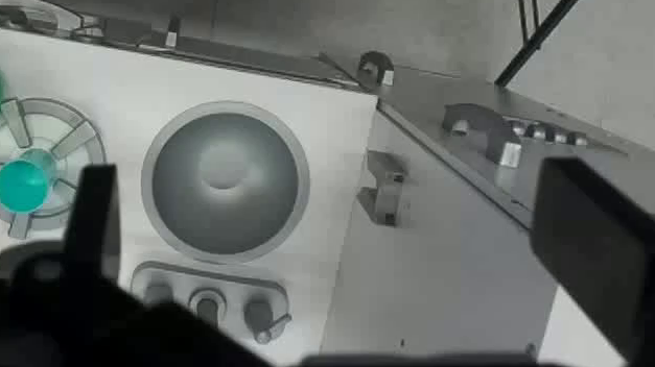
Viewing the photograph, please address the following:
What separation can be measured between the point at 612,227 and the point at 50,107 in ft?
2.10

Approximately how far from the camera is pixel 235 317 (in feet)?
2.51

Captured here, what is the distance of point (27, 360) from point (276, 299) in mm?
667

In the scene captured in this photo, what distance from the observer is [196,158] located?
75.0 centimetres

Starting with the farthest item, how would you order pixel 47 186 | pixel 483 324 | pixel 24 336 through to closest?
pixel 47 186, pixel 483 324, pixel 24 336

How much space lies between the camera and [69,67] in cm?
69.6

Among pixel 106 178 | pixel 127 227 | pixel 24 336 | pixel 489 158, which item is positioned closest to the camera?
pixel 24 336

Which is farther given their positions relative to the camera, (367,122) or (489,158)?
(367,122)

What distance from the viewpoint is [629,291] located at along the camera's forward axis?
0.14m

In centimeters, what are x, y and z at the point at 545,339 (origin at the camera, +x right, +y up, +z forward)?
(10.4, -7.5, 40.8)

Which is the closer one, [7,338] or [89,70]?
[7,338]

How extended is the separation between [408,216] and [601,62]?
0.76 meters

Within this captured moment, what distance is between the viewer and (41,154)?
69.4 centimetres

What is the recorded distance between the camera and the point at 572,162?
16.3 cm

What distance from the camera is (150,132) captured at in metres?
0.73

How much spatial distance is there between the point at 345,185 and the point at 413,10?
0.48 meters

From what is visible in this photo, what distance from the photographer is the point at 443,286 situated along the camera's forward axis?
532 mm

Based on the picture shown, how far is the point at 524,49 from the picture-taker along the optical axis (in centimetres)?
106.2

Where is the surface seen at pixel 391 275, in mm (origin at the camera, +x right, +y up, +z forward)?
(48, -72, 634)

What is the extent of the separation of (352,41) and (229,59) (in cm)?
40.5

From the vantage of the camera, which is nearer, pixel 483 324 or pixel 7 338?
pixel 7 338

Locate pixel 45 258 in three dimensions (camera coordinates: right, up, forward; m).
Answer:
(-0.042, -0.011, 0.110)

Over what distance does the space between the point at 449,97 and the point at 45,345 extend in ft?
2.48
